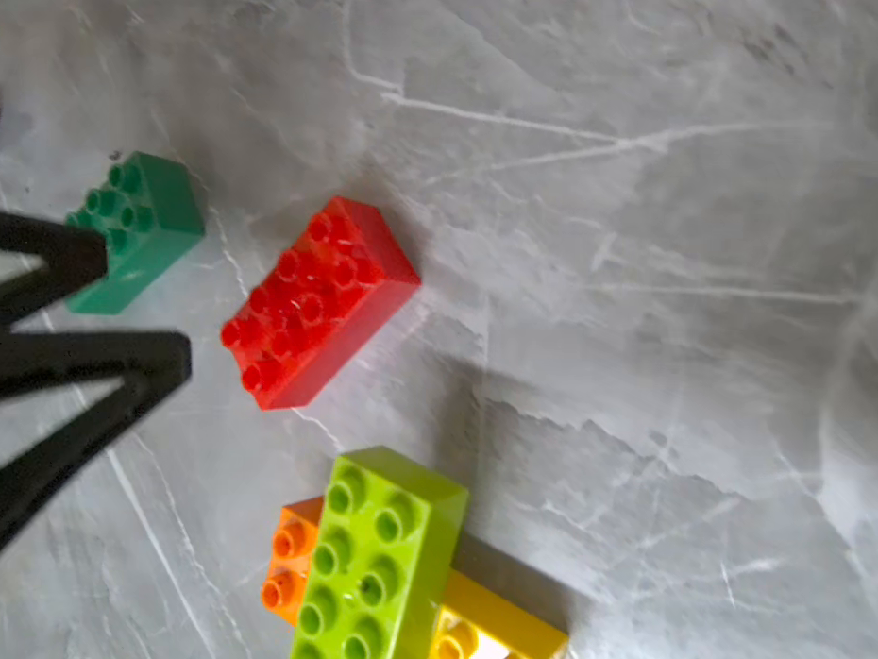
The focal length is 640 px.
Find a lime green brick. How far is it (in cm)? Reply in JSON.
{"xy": [390, 526], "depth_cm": 16.0}
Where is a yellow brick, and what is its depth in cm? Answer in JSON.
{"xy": [497, 651], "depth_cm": 16.9}
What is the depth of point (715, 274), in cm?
16.3
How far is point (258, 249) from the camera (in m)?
0.236
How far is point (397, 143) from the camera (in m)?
0.207
